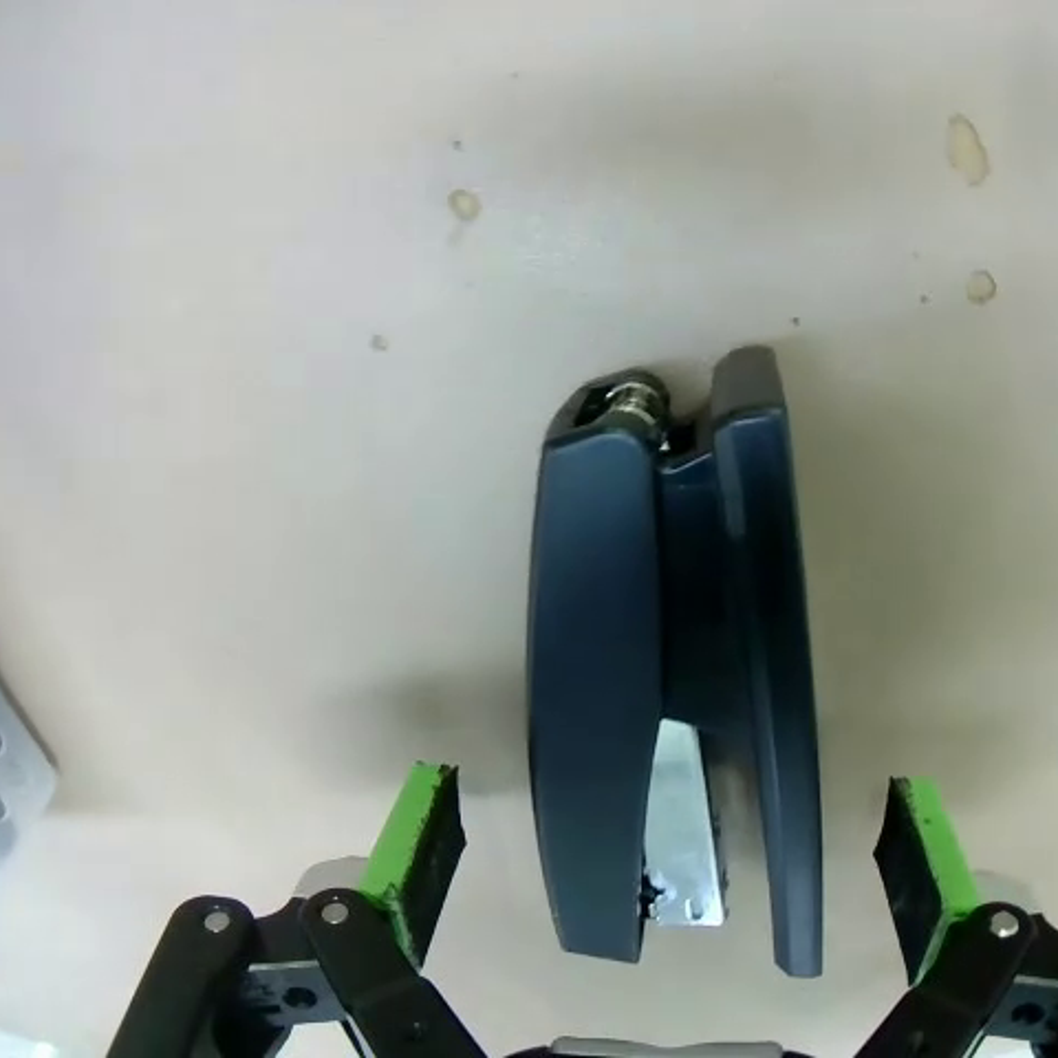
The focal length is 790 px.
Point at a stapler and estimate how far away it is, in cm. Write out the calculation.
Position in the image: (671, 638)
Endpoints: (528, 675), (810, 659)
Span in pixels = sqrt((810 - 528)^2 + (675 - 659)^2) = 282 px
Actual span: about 4.0 cm
Distance = focal length * actual span / span in pixels = 790 * 4.0 / 282 = 11.2 cm
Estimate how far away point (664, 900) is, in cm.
14.5
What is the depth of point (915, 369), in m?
0.12
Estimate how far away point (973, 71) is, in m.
0.10
